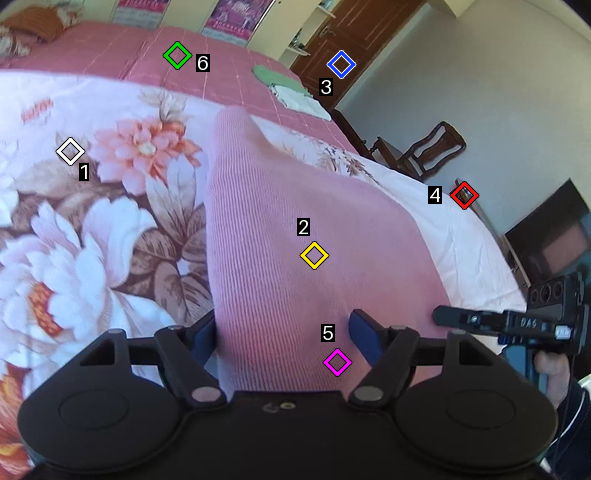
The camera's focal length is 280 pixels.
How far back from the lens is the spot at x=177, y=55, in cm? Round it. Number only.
87
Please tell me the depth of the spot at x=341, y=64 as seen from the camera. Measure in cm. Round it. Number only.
255
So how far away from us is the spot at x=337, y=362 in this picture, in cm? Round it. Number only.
12
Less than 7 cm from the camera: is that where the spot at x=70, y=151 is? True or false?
False.
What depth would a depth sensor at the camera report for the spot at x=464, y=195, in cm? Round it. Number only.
160
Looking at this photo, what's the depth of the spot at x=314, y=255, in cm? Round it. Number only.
16
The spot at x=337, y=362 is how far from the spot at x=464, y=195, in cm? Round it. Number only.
194
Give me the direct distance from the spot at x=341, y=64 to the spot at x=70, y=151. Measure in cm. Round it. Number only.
324
